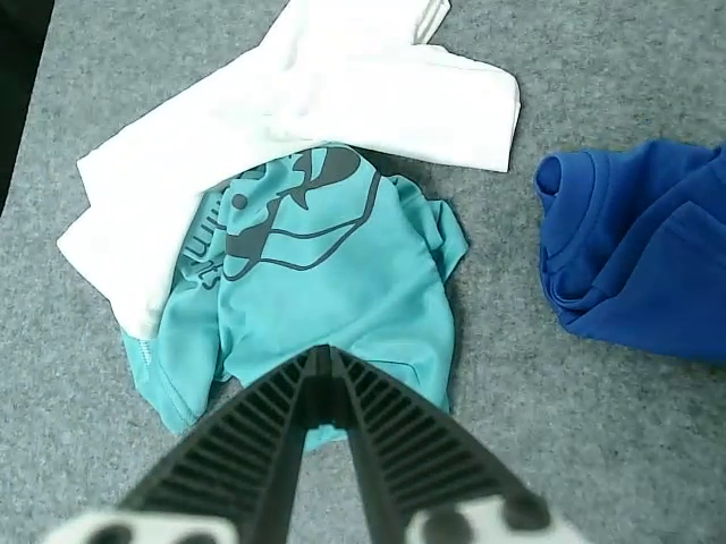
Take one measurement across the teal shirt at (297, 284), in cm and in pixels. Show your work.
True size ≈ 17.3 cm
Edges: (169, 296), (451, 271)
Apparent size = √((451 − 169)² + (296 − 271)²) = 283 px
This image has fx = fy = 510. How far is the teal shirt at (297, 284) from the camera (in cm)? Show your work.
Distance from the camera = focal length × true size ÷ apparent size = 510 × 17.3 ÷ 283 = 31.2 cm
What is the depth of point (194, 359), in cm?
31.6
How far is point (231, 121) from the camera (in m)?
0.319
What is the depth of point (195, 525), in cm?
7.4
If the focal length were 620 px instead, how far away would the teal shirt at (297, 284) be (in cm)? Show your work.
Distance from the camera = focal length × true size ÷ apparent size = 620 × 17.3 ÷ 283 = 37.9 cm
